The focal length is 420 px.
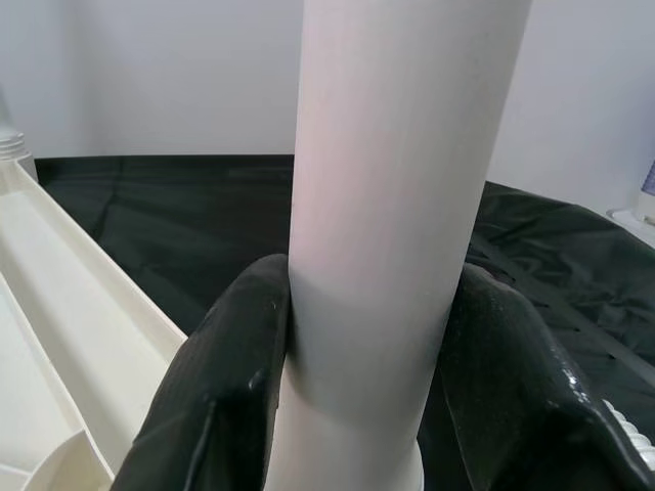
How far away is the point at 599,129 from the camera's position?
0.815m

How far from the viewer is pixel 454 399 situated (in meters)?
0.079

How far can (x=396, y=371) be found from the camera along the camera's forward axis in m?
0.078

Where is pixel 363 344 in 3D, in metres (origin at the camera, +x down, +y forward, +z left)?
(0.019, 0.073, -0.007)

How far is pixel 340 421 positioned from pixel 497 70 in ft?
0.228

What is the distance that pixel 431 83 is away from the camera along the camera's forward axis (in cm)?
5.9

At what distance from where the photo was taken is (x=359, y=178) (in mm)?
64

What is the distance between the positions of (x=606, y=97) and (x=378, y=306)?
3.160 feet

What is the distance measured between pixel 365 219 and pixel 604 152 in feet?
3.163

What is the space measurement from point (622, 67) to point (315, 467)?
3.269 ft

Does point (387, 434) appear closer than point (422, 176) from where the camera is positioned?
No

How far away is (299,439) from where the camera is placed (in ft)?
0.287

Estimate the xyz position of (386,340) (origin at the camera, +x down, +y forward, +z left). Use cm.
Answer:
(1.8, 7.3, -1.1)

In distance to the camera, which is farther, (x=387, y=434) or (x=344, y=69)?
(x=387, y=434)

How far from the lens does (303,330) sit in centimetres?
7.8

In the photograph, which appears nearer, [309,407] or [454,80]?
[454,80]

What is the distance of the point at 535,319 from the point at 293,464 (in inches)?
2.39

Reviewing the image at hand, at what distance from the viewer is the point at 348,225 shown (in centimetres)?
6.7

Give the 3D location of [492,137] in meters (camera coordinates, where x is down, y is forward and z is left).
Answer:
(-0.017, 0.067, -0.028)

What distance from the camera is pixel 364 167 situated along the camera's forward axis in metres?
0.063
